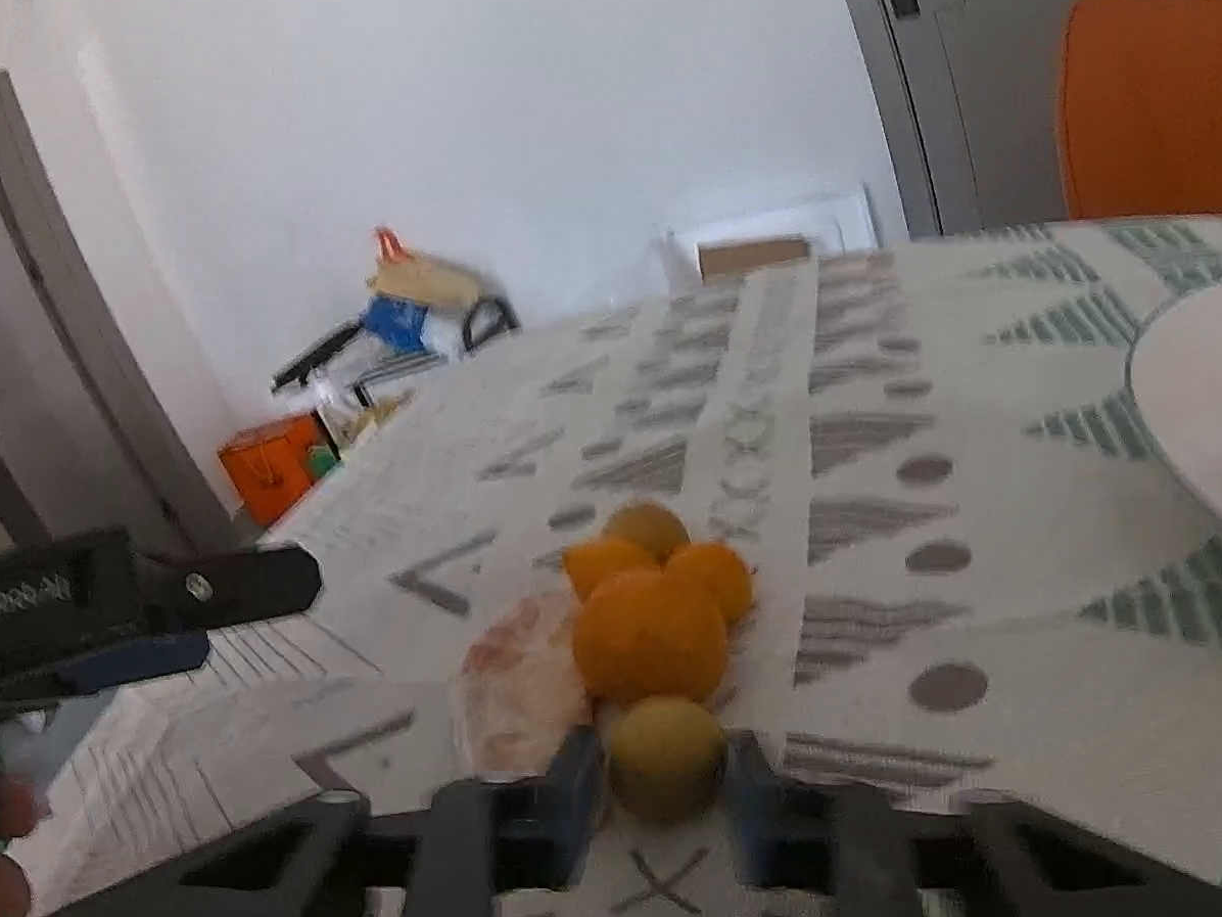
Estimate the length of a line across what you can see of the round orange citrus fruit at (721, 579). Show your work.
True size ≈ 2.5 cm
Edges: (682, 547), (752, 604)
Size in the image = √((752 − 682)² + (604 − 547)²) = 90 px
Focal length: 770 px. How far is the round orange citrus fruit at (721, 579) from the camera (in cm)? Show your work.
Depth = focal length × true size / size in the image = 770 × 2.5 / 90 = 21.4 cm
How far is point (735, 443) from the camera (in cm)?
28.7
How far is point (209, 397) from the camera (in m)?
2.308
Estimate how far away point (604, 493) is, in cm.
29.1
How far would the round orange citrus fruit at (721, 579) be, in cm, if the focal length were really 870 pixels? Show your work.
Depth = focal length × true size / size in the image = 870 × 2.5 / 90 = 24.2 cm
